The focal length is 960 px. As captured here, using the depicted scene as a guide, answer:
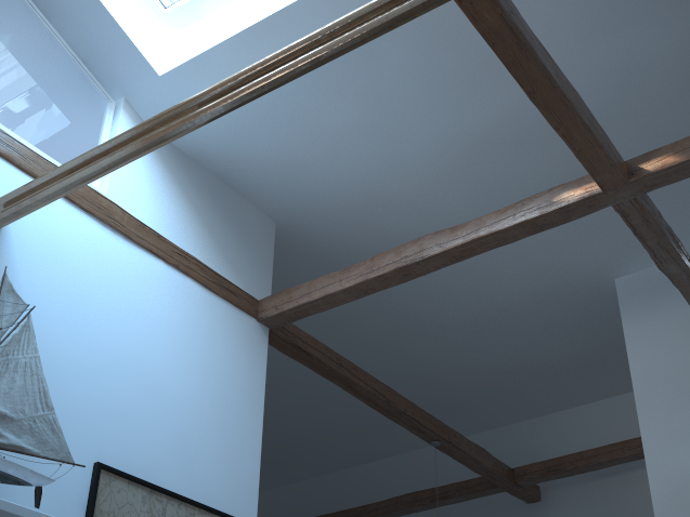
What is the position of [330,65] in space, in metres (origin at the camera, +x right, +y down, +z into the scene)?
(-0.07, -0.96, 4.80)

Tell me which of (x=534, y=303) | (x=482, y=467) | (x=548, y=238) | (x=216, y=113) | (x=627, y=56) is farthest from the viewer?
(x=482, y=467)

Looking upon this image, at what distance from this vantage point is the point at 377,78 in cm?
487

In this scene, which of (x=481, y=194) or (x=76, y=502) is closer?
(x=76, y=502)

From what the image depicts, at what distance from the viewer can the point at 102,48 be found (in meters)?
4.95

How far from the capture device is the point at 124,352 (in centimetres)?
449

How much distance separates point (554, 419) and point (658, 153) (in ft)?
13.9

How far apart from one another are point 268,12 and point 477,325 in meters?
3.11

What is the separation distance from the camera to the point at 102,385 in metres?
4.31

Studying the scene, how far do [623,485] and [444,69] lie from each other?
4186 millimetres

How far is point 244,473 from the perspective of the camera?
16.1 feet

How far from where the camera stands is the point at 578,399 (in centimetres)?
793

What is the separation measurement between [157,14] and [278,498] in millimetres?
5819

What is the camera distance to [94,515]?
13.2ft

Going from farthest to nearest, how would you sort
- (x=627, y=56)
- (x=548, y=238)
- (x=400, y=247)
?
1. (x=548, y=238)
2. (x=400, y=247)
3. (x=627, y=56)

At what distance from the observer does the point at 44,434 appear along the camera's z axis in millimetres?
3711

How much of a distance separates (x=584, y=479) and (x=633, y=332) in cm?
206

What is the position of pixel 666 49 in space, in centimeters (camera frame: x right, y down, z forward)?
(158, -103, 466)

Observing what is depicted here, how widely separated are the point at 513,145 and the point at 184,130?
2277 mm

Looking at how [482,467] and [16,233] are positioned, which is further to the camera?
[482,467]

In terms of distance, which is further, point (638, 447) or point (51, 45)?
point (638, 447)

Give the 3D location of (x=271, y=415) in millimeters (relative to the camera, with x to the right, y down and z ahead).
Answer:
(-625, 1346, 8226)

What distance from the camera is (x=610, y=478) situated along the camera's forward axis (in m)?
7.56
